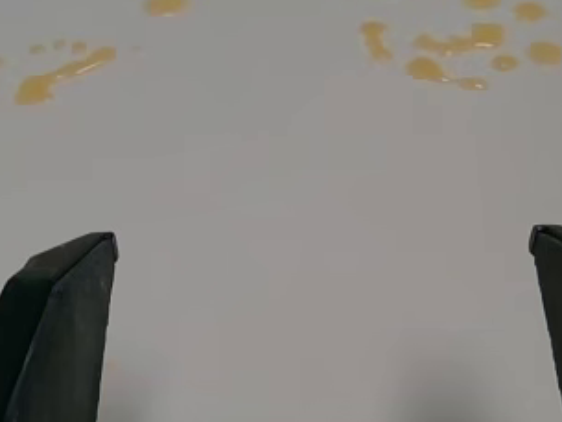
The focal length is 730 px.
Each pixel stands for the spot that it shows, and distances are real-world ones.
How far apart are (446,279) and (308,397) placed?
5.2 cm

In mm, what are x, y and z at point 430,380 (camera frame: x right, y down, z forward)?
(36, 41, 174)

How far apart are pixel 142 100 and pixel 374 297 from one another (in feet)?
0.396

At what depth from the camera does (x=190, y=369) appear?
181mm

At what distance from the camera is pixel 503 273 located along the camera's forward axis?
196mm

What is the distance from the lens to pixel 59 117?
260 mm

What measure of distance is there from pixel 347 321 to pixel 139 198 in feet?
0.263

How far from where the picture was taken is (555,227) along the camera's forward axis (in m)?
0.124

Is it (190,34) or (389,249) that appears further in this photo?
(190,34)

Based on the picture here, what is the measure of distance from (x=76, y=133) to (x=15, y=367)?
0.597 ft

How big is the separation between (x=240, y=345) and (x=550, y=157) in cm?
11.5

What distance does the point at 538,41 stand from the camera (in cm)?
27.2

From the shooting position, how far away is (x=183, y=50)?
28.6 cm

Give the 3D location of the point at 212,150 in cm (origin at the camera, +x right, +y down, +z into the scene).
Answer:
(-2.3, -2.0, 24.2)

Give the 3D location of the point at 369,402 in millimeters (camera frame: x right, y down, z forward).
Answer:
(21, 45, 170)

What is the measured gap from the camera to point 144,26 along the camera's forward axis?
0.299 meters

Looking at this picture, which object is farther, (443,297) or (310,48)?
(310,48)

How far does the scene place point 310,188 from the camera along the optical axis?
225 millimetres

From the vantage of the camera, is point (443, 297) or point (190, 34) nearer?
point (443, 297)

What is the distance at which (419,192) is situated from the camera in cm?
22.1

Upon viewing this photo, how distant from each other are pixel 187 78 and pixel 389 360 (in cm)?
14.1
